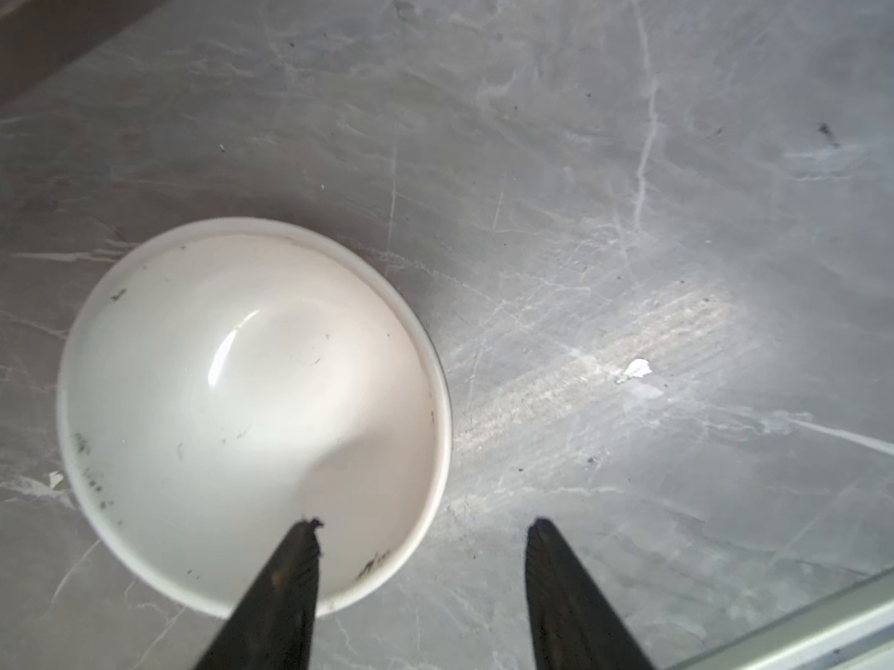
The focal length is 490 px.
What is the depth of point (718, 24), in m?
0.173
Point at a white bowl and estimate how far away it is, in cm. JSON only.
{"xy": [254, 398], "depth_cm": 20.1}
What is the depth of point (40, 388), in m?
0.205
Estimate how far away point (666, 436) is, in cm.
19.7
